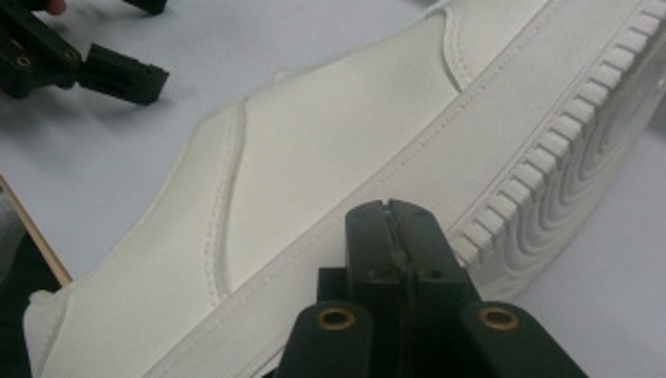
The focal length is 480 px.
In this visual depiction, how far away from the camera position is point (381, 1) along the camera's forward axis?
0.299 metres

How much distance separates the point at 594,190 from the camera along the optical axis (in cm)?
18.6

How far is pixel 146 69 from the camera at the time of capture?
25.3 centimetres

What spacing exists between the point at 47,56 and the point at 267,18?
0.416 ft

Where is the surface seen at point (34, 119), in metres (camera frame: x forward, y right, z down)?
(0.277, -0.170, -0.039)

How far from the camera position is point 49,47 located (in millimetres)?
226

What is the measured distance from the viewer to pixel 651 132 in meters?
0.223

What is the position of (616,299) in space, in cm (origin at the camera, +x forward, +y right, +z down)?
(18.3, 11.2, 4.4)

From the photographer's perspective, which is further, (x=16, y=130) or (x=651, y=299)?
(x=16, y=130)

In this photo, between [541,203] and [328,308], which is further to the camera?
[541,203]

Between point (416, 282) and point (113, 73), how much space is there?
22.4 cm

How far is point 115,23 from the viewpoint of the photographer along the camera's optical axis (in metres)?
0.319

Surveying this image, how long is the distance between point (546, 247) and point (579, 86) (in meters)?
0.065

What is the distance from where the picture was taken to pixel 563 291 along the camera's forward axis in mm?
187

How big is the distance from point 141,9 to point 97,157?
0.121m

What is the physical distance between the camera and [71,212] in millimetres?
238

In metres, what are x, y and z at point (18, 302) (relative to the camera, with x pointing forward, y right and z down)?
(0.307, -0.202, 0.073)

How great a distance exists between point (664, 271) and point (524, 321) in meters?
0.160

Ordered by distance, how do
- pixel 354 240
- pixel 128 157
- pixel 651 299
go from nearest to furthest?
pixel 354 240, pixel 651 299, pixel 128 157

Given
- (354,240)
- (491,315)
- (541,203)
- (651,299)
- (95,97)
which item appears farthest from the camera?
(95,97)

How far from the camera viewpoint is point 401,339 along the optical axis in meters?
0.077

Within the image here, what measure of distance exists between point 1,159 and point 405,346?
0.271m
